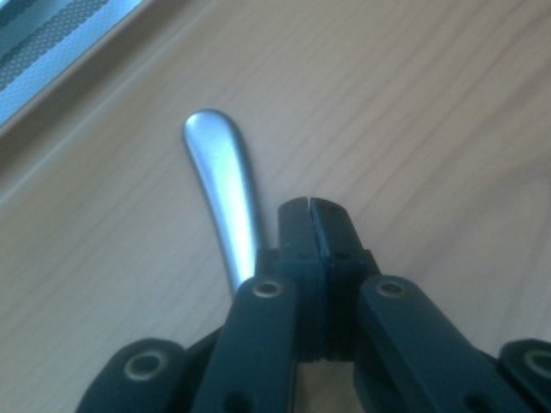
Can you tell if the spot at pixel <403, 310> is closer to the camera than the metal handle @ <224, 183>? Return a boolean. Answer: True
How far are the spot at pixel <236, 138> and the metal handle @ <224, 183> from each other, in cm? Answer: 1.6
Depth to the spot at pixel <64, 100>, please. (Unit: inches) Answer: 4.8
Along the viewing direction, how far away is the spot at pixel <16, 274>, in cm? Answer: 11.0
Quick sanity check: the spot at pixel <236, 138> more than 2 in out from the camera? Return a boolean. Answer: True
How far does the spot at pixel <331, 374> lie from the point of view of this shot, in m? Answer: 0.100
